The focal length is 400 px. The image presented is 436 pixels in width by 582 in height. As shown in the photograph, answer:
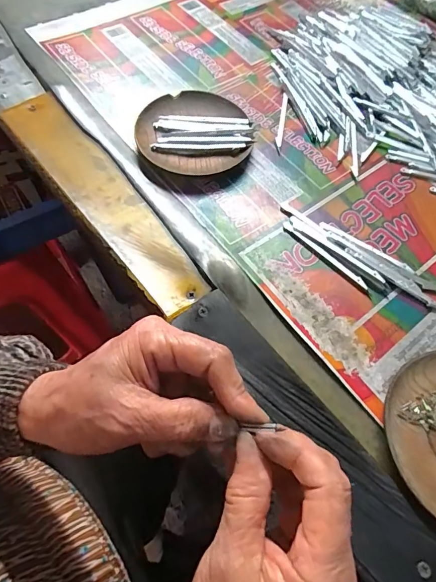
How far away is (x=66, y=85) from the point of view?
0.424 meters

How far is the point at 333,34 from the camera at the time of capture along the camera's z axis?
0.461m

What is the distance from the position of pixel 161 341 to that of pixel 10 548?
17.6 cm

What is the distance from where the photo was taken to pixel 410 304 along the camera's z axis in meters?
0.329

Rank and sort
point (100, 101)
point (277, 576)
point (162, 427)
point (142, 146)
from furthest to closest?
point (100, 101) → point (142, 146) → point (162, 427) → point (277, 576)

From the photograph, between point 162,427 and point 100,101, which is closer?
point 162,427

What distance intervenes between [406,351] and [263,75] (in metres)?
0.345

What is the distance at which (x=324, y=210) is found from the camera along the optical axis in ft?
1.203

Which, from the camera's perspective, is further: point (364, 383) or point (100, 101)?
point (100, 101)

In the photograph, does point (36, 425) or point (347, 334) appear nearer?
point (36, 425)

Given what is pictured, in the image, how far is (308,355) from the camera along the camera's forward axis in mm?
306

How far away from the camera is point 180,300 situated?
0.322 metres

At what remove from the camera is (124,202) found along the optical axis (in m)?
0.357

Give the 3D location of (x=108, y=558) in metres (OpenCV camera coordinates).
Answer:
(-0.087, 0.210, 0.339)

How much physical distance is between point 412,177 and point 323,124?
0.107m

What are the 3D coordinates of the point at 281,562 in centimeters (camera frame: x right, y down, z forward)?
(2.8, 11.6, 18.1)

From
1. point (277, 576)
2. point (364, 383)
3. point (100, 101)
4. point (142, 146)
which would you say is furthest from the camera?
point (100, 101)

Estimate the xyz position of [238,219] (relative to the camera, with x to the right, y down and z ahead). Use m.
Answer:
(0.019, -0.067, 0.357)

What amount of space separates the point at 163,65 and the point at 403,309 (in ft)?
1.232

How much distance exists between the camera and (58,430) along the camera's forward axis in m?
0.212

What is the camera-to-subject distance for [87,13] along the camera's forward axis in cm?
49.1

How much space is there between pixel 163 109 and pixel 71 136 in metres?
0.095

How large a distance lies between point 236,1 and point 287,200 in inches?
13.35
